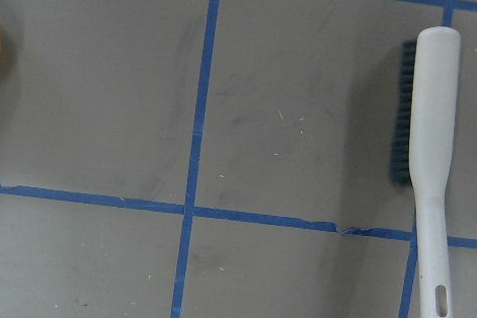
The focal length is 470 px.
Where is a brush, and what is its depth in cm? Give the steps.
Location: (423, 137)
Endpoints: (419, 297), (426, 29)
Apparent size = √((426 - 419)² + (297 - 29)²) = 268 px
Actual size ≈ 26.3 cm
Distance = focal length · actual size / apparent size = 470 · 26.3 / 268 = 46.1 cm
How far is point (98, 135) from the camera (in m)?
0.467
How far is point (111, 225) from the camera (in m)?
0.475
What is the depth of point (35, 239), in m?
0.474
